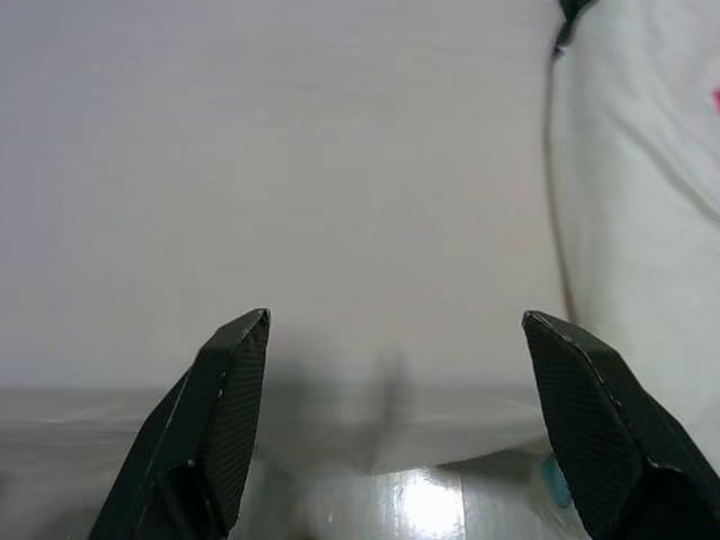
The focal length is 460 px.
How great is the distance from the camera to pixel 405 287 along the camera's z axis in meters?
0.327

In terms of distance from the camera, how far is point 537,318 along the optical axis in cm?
10.7

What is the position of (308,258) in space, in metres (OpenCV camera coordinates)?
(-0.038, -0.004, 0.340)

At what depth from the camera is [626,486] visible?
7.0 centimetres

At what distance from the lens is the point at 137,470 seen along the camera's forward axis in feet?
0.218

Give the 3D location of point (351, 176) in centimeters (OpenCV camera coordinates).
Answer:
(-0.7, -7.2, 37.6)

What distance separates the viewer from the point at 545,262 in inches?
13.15

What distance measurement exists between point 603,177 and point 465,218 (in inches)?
4.27

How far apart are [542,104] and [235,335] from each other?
403mm

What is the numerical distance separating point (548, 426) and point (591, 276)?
256 millimetres

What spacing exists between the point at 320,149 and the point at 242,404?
328 millimetres

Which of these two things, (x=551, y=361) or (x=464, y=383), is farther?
(x=464, y=383)

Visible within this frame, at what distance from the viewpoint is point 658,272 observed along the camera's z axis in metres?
0.302

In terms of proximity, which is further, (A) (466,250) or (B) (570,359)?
(A) (466,250)

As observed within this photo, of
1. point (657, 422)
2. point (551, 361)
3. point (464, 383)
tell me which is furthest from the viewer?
point (464, 383)

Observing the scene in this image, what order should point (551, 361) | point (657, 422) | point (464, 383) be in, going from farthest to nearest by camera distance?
point (464, 383) > point (551, 361) > point (657, 422)

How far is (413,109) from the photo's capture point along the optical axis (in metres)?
0.415

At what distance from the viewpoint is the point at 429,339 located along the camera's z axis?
0.311m

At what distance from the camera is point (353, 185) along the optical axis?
37.2cm

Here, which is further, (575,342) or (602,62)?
(602,62)

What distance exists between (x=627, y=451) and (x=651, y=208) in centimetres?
30.8

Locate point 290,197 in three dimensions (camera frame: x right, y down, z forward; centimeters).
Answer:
(-5.5, -5.3, 36.8)

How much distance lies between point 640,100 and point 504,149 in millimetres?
109
